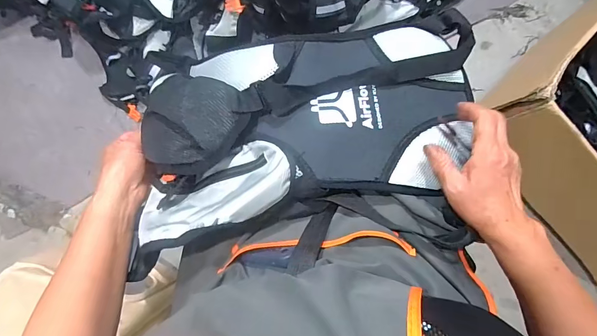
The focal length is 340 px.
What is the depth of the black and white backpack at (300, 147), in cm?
38.1
